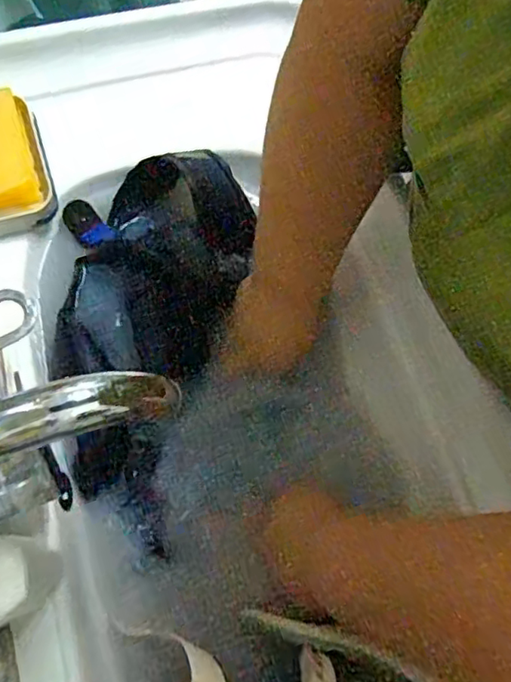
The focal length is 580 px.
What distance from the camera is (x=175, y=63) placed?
54.4cm

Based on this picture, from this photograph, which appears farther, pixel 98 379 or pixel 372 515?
pixel 372 515

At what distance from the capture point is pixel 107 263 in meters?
0.523

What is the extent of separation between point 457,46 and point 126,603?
1.474 ft

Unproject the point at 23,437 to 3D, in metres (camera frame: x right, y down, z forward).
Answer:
(-0.089, 0.035, 0.219)

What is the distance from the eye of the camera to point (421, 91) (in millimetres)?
365

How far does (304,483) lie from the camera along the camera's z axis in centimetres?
50.2

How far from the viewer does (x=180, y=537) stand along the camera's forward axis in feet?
1.609

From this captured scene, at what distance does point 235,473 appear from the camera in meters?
0.509

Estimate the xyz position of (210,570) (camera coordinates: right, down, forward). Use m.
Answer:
(-0.039, 0.175, 0.479)

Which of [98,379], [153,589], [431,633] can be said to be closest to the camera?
[98,379]

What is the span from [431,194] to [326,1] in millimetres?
144

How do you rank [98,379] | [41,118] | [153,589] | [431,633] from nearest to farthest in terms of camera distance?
[98,379], [431,633], [153,589], [41,118]

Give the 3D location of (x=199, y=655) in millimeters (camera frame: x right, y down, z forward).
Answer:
(-43, 219, 442)

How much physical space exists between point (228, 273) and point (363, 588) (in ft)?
0.904

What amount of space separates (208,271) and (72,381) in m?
0.321

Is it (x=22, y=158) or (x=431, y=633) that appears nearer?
(x=431, y=633)

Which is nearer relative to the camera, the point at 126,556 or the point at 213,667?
the point at 213,667

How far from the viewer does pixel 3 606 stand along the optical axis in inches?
10.96

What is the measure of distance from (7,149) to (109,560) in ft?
1.154

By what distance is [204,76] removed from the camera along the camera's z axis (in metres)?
0.561

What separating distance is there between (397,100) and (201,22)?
0.868 ft

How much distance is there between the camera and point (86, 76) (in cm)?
52.5
